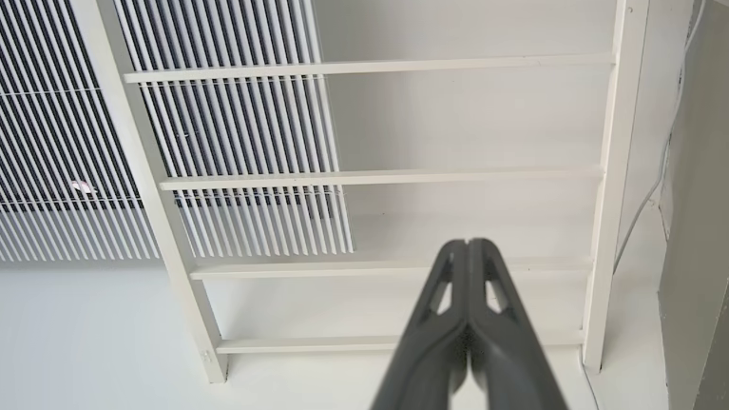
Question: Is pixel (x=461, y=92) at less than 120 cm from the camera? Reply YES or NO.
Answer: YES.

Question: Is pixel (x=598, y=282) at less than 50 cm from the camera? Reply YES or NO.
Answer: NO.

Question: Is pixel (x=562, y=221) at less than 70 cm from the camera? Reply YES or NO.
Answer: NO.

Question: Is pixel (x=51, y=322) at less than 250 cm from the camera? Reply YES or NO.
Answer: YES.

